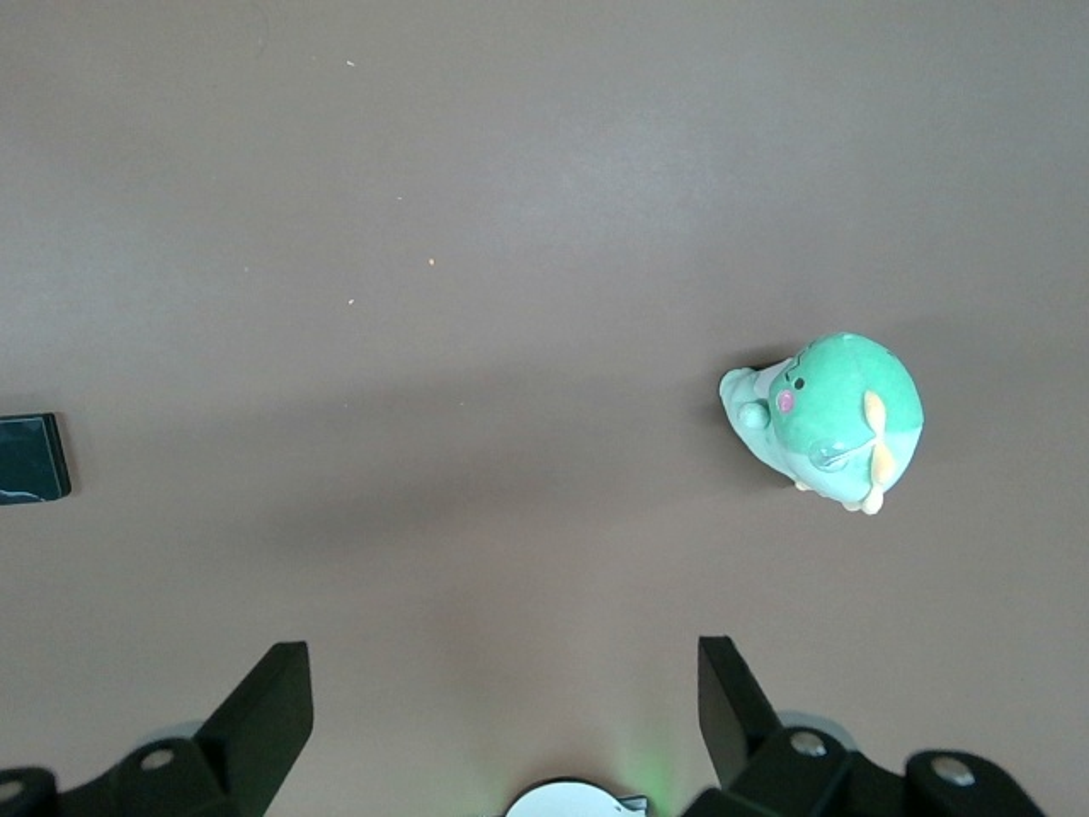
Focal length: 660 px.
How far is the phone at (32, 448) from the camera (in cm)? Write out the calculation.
Actual span ≈ 8.6 cm
Opposite edges: (30, 413), (36, 502)
Span in pixels = √((36 − 30)² + (502 − 413)²) = 89 px
Depth = focal length × actual span / span in pixels = 660 × 8.6 / 89 = 63.8 cm
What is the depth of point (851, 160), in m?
0.580
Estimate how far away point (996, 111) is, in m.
0.571
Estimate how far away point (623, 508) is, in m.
0.650
